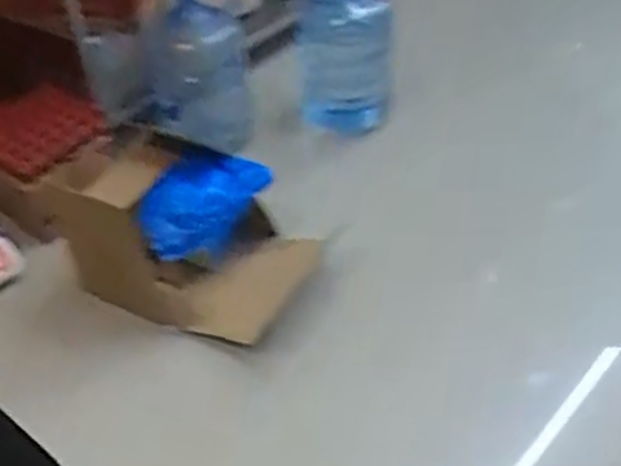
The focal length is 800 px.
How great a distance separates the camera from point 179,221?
1928 mm

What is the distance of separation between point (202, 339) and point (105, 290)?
314mm

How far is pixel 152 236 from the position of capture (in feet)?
6.446

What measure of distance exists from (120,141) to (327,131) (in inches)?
34.52

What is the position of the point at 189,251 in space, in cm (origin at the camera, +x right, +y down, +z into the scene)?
(-30.5, 4.7, 200.1)

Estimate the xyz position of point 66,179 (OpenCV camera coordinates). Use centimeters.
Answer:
(-65.7, -14.5, 212.7)

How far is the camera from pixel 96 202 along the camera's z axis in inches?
79.58

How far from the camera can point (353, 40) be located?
7.328 ft

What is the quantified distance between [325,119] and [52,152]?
0.959 m

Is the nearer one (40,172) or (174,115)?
(40,172)

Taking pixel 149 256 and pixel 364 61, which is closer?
pixel 149 256

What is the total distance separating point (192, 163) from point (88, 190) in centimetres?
33.3

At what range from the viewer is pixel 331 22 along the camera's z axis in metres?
2.324

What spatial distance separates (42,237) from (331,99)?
3.422ft

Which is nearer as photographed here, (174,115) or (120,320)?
(120,320)

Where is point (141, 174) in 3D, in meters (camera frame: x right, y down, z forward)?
(-0.422, -0.147, 1.977)

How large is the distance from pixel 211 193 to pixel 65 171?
18.85 inches

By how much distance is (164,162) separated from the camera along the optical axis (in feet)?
6.311

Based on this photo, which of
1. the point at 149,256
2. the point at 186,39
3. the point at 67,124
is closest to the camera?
the point at 149,256

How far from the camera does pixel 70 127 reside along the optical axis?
7.373ft

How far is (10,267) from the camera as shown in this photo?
223.4cm

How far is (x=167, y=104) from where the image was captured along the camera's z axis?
9.273 feet

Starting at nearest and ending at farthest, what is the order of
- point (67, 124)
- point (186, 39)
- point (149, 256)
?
point (149, 256) < point (67, 124) < point (186, 39)
